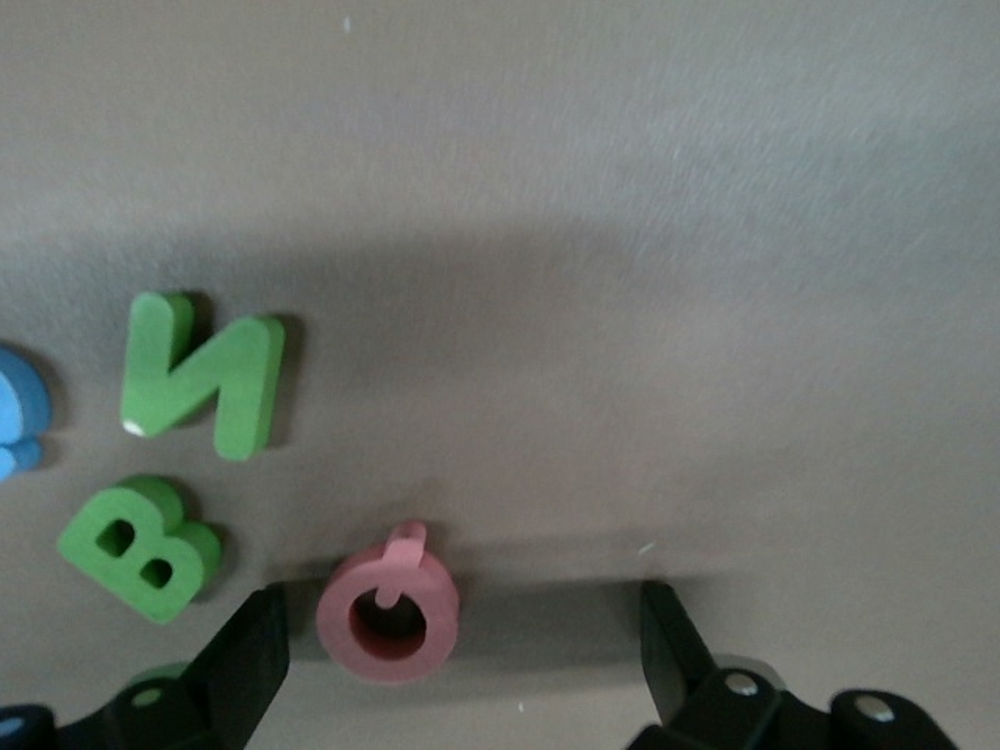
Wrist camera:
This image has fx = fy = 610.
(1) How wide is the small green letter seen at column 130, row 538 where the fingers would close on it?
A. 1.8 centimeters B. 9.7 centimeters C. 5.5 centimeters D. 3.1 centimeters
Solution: D
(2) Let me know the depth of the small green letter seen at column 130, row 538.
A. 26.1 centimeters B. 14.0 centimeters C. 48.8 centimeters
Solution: B
